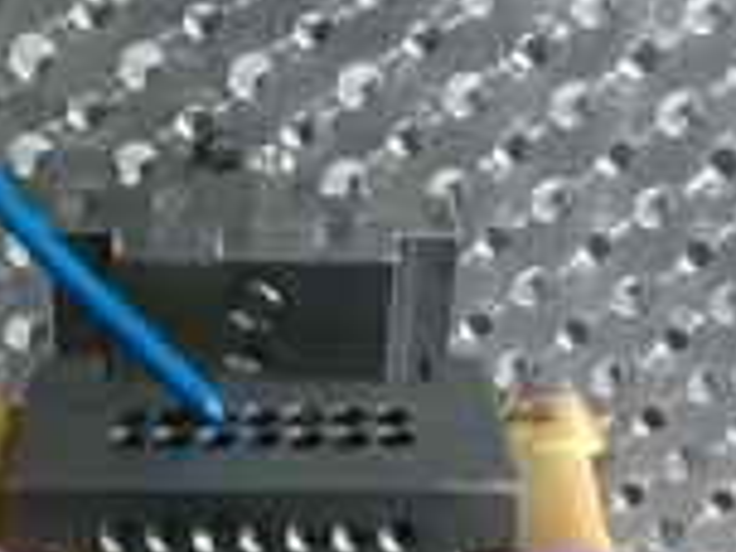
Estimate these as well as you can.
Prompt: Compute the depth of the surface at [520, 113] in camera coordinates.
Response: 0.27 meters

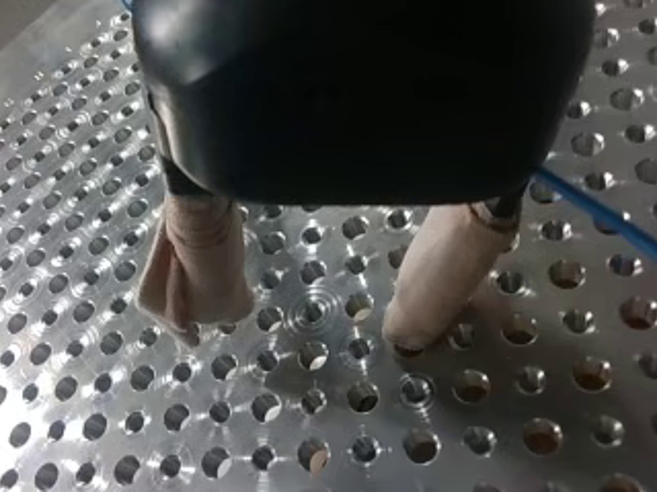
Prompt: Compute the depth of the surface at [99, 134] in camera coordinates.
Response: 0.27 meters

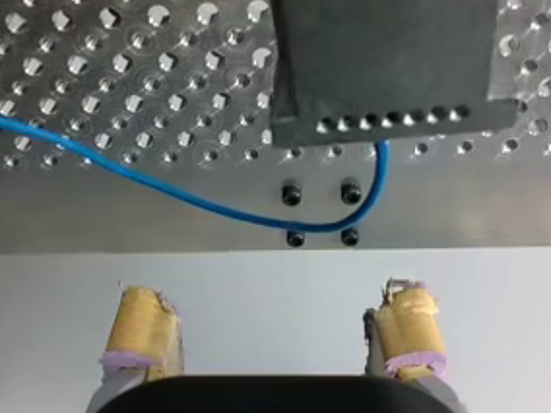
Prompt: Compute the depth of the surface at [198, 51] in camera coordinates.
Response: 0.25 meters

